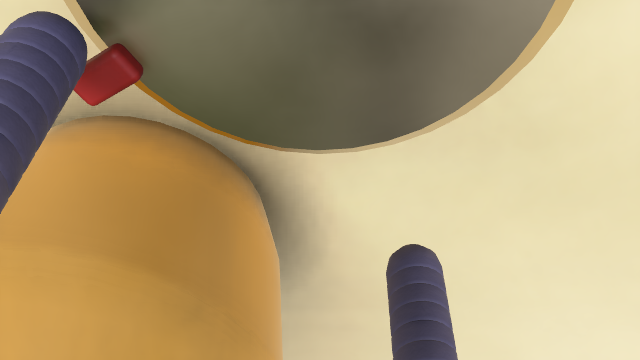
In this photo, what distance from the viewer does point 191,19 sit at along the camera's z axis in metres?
0.136

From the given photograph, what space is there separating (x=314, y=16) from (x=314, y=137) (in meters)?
0.036

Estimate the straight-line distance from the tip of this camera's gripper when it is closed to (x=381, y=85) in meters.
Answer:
0.012

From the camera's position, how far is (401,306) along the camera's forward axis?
0.158 meters

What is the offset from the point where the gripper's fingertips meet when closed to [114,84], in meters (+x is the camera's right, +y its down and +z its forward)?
(-0.057, 0.001, 0.003)

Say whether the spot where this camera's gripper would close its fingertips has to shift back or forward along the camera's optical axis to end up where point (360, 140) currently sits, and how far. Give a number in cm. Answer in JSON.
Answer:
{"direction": "forward", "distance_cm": 1.9}

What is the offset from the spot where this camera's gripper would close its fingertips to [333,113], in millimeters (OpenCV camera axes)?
(-3, 7, 14)

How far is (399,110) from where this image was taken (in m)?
0.151

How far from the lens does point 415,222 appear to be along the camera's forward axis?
1.241ft

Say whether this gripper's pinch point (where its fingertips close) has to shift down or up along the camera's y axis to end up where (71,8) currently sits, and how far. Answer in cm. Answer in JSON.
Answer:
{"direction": "up", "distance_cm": 1.8}

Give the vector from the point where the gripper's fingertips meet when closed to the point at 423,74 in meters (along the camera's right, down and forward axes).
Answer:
(0.020, -0.002, 0.004)

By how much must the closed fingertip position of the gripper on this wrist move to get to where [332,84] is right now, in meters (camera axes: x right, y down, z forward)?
(-0.003, 0.000, 0.008)

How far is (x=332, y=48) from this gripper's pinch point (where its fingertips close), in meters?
0.008

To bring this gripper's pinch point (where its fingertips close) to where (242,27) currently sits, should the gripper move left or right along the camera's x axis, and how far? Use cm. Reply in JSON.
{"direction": "left", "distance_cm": 2.4}

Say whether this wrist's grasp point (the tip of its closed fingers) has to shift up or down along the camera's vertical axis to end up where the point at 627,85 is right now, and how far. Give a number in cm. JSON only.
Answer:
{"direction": "up", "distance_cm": 2.5}

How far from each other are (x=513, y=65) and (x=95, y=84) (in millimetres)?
103

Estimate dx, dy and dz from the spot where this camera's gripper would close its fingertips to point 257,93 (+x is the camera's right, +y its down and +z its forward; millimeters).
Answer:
(-22, 2, 10)

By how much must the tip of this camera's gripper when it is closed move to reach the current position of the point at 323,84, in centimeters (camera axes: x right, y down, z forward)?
(-0.5, 0.0, 0.8)

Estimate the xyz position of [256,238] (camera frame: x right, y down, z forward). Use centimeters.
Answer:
(-3.4, 3.1, 31.0)

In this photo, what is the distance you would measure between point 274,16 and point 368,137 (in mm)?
42
